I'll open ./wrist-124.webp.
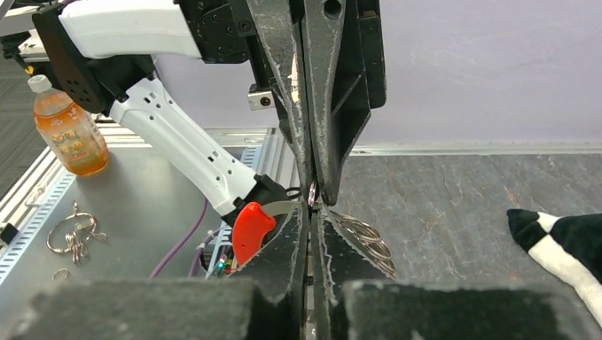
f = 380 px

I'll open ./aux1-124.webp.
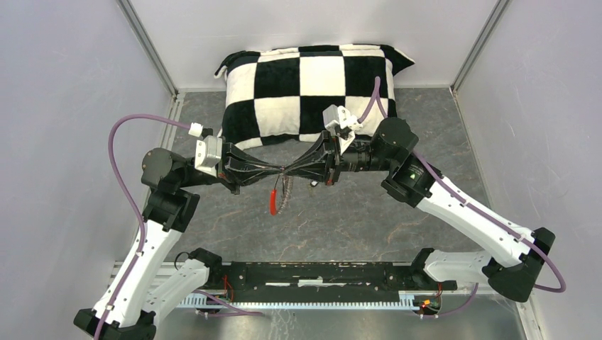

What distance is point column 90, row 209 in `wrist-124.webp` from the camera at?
roughly 72.7 centimetres

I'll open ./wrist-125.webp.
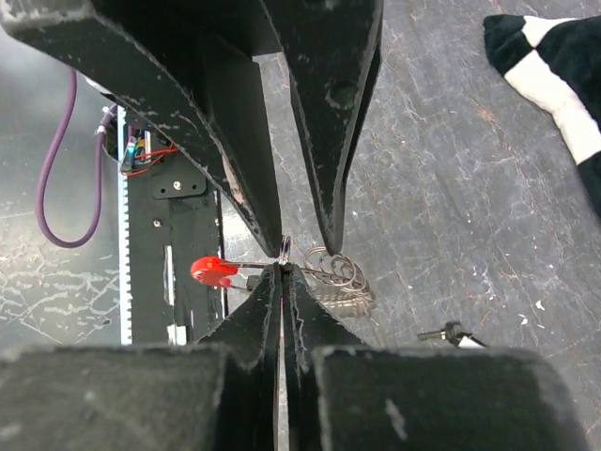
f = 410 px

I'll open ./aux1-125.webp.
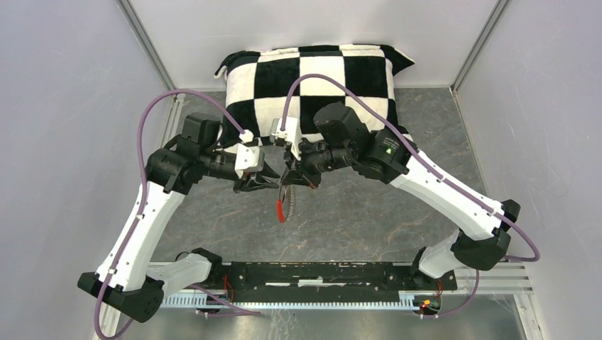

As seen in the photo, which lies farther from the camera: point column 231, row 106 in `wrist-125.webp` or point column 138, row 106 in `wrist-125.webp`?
point column 231, row 106 in `wrist-125.webp`

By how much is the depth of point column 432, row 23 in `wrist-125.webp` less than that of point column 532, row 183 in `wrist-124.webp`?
14.0 centimetres

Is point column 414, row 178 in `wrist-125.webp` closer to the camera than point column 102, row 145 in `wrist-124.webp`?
yes

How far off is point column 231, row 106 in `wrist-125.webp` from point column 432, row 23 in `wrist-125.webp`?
roughly 49.3 centimetres

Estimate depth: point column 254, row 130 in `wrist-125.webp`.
roughly 14.7 centimetres

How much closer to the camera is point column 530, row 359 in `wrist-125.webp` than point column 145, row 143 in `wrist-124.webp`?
81.4 centimetres

